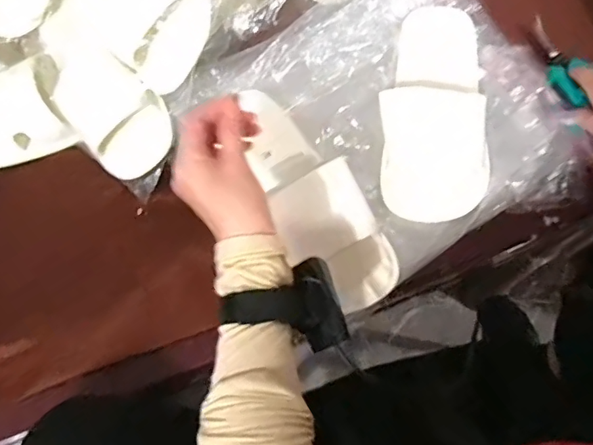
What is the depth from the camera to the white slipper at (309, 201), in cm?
53.7
